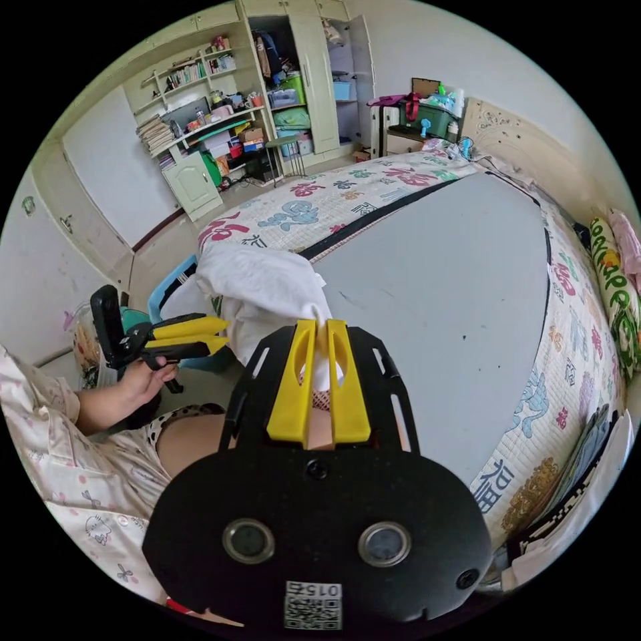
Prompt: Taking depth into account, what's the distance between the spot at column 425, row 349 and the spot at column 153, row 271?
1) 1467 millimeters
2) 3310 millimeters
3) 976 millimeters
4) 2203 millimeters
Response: 2

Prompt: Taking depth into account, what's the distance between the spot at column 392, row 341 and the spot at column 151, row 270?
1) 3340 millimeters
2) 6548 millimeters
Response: 1

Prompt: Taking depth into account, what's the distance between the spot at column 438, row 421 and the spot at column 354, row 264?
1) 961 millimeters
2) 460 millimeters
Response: 2

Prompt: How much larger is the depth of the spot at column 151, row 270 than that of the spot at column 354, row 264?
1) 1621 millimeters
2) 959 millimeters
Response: 1

